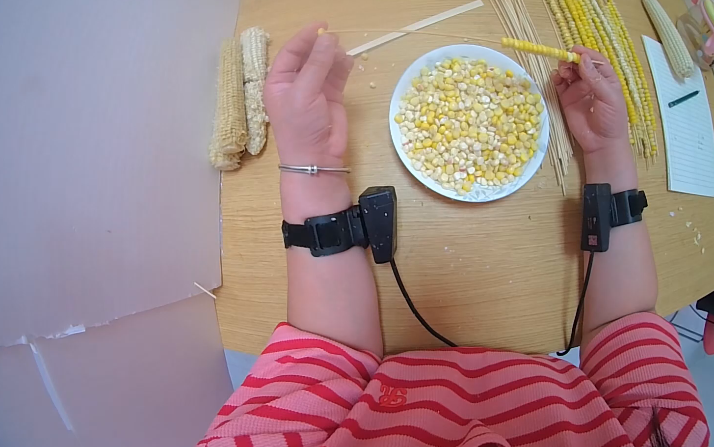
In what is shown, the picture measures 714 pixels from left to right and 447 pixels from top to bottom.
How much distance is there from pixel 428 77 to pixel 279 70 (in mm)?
172

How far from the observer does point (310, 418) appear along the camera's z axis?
0.598ft

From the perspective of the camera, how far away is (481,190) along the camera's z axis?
301 millimetres

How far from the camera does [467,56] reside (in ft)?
0.975

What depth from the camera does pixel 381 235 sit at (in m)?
0.281

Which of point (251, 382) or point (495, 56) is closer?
point (251, 382)

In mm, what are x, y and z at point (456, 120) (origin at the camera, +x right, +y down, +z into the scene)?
(106, -107, 293)

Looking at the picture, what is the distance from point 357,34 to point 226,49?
18.3 centimetres

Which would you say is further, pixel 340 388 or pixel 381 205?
pixel 381 205

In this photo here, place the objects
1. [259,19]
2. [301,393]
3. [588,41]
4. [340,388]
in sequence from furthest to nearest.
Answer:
1. [259,19]
2. [588,41]
3. [340,388]
4. [301,393]

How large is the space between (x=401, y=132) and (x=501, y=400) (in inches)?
11.53

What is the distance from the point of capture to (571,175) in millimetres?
296

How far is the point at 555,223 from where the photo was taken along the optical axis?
1.006 ft

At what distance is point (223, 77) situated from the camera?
1.083 ft

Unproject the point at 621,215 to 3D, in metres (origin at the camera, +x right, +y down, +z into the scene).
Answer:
(0.282, 0.003, 0.231)

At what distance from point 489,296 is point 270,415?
0.871 feet

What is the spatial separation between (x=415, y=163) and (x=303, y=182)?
0.124 metres

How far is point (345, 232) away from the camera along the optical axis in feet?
0.900

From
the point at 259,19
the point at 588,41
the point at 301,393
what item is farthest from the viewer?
the point at 259,19

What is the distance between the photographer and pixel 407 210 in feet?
1.124

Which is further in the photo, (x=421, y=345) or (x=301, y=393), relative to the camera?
(x=421, y=345)

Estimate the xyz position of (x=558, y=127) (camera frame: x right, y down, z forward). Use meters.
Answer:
(0.247, -0.108, 0.295)

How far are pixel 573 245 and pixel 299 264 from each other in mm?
317
